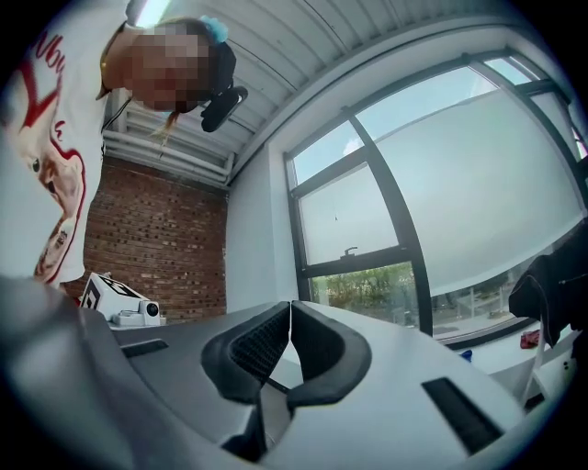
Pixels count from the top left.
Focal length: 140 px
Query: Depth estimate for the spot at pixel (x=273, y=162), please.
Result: It's about 1.50 m away.
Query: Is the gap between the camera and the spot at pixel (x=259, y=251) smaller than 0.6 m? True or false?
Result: False.
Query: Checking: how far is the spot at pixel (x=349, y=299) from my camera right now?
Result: It's about 1.01 m away.
